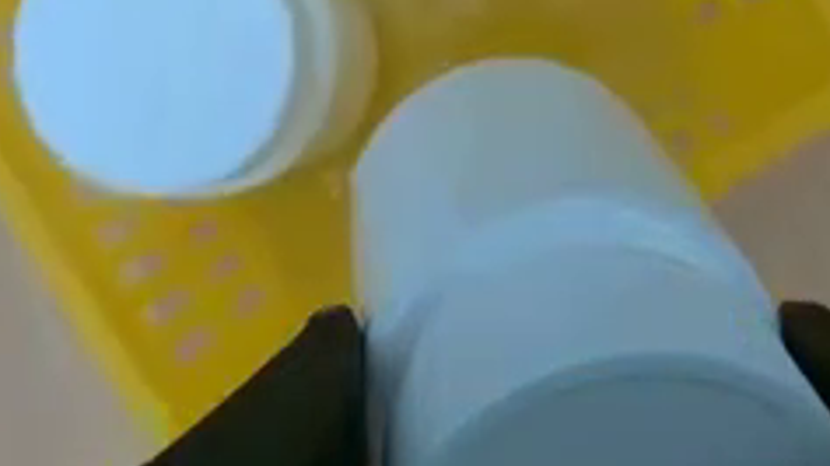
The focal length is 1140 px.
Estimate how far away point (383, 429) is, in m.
0.089
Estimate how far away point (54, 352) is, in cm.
22.1
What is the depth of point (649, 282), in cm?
8.7
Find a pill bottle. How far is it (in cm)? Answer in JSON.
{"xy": [597, 425], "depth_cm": 7.9}
